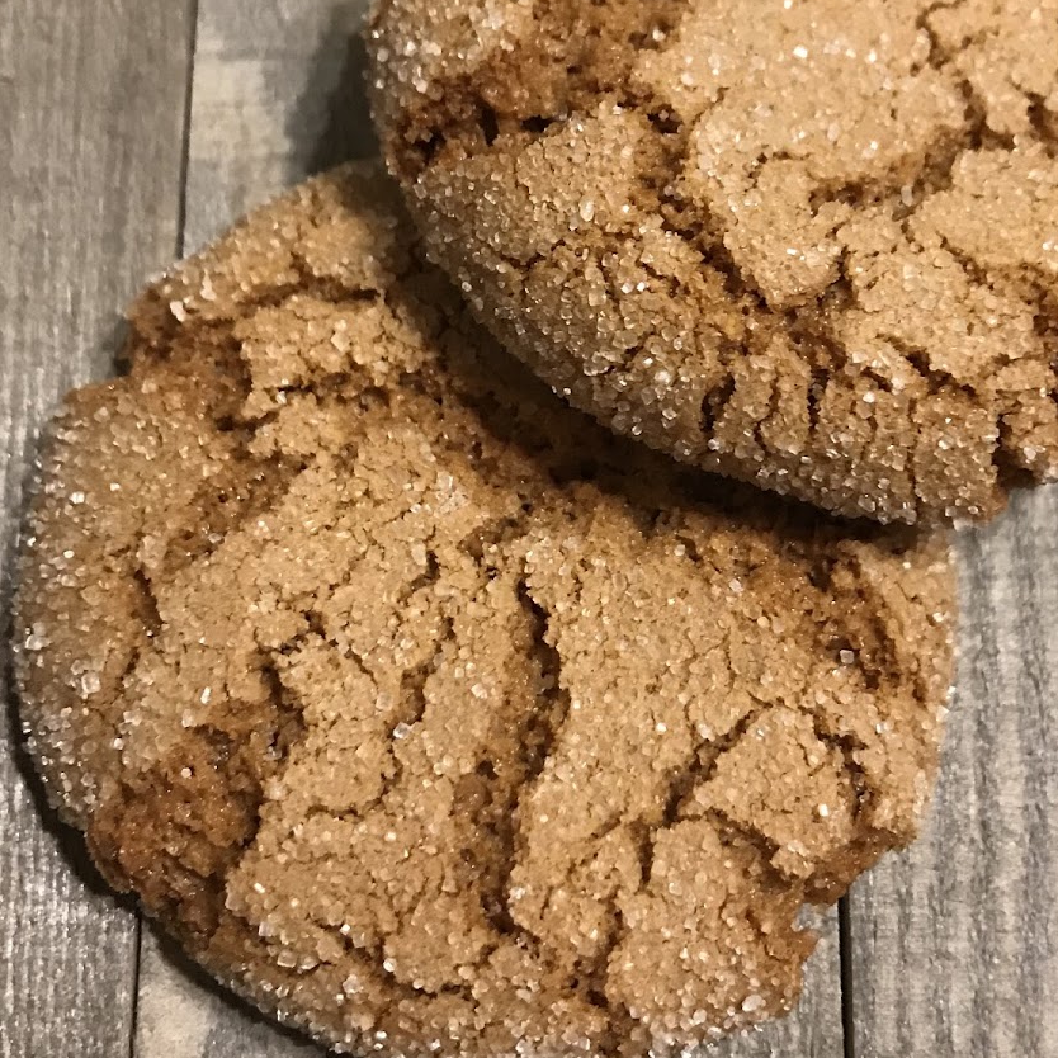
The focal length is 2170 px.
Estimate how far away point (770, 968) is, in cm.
17.4
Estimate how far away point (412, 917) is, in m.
0.172
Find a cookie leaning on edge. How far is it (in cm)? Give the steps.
Location: (449, 667)
Edges: (61, 424), (830, 896)
Size in the image = √((830 - 61)² + (896 - 424)²) = 902 px
Real size ≈ 7.3 cm
Depth = focal length · real size / size in the image = 2170 · 7.3 / 902 = 17.6 cm
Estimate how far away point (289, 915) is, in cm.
17.2
